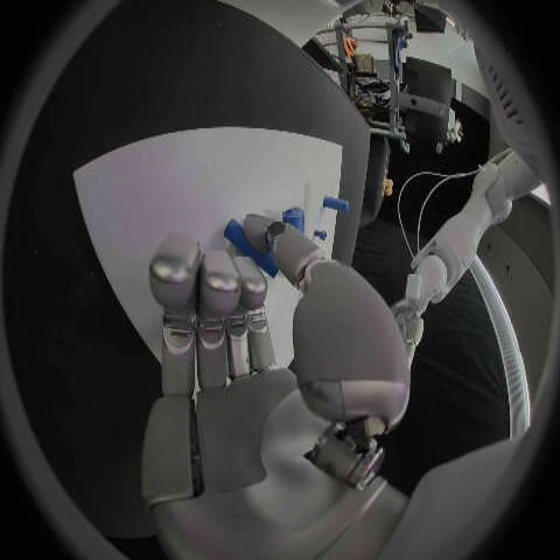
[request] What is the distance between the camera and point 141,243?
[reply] 3 inches
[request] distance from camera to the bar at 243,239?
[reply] 5 inches
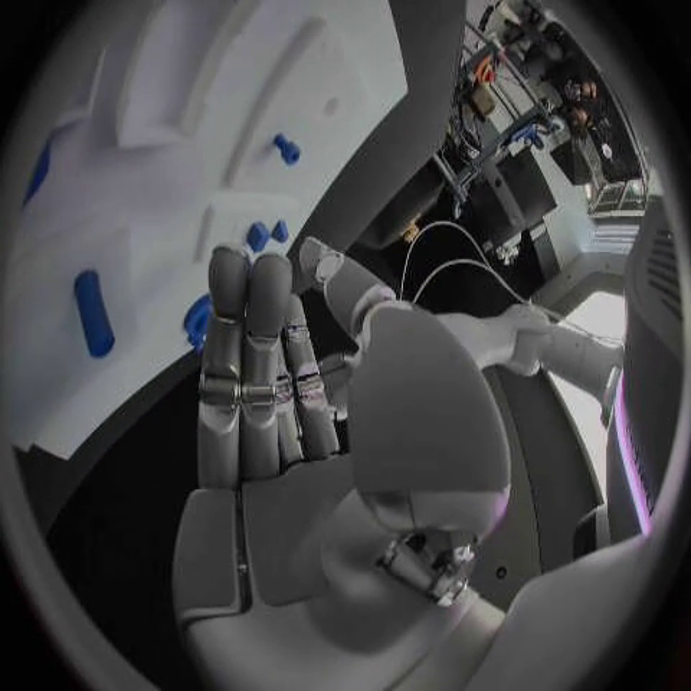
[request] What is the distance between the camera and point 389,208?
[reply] 45 inches
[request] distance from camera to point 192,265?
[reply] 6 inches
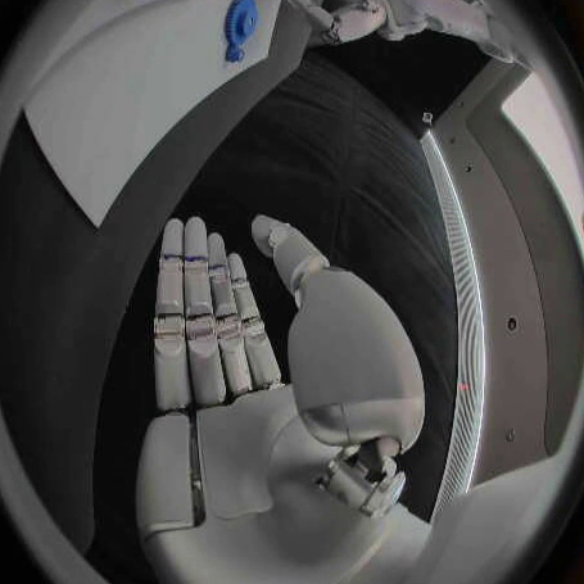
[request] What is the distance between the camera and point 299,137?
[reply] 36 inches
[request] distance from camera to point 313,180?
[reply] 34 inches
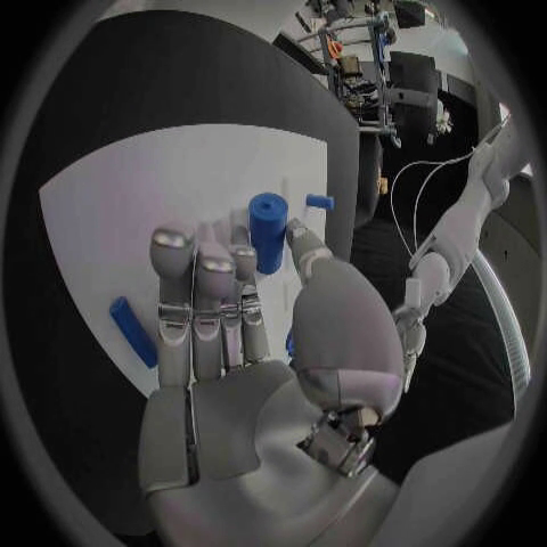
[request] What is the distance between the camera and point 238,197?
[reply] 6 inches
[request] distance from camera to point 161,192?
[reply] 3 inches
